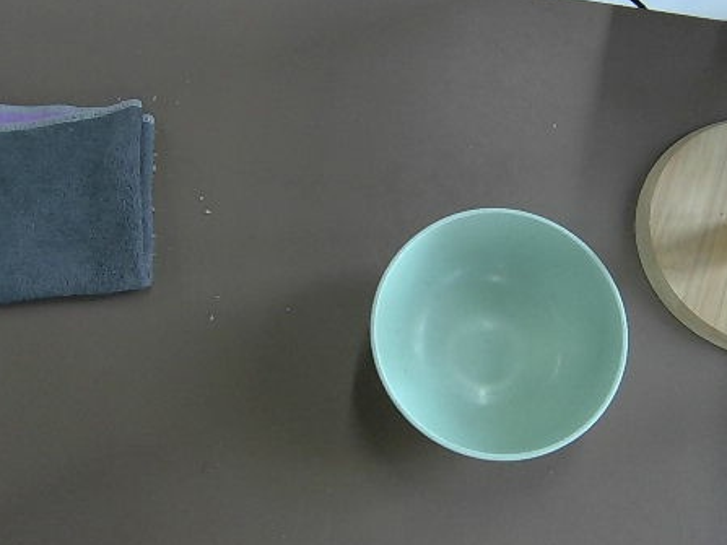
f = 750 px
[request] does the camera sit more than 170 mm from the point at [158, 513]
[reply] yes
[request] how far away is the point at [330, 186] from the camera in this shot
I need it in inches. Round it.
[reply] approximately 19 in
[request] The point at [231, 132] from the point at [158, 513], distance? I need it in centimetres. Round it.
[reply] approximately 24 cm
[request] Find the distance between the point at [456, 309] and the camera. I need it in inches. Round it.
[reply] approximately 17 in
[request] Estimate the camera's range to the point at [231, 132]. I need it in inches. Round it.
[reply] approximately 19 in
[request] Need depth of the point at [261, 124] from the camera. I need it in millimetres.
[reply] approximately 488 mm
